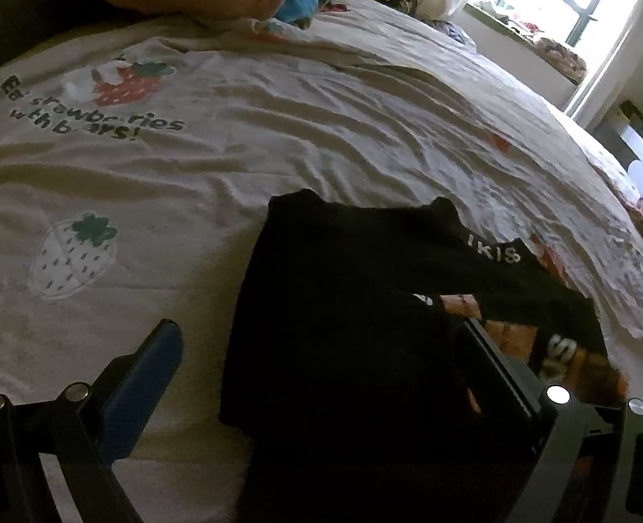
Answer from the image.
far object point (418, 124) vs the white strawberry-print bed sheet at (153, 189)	point (418, 124)
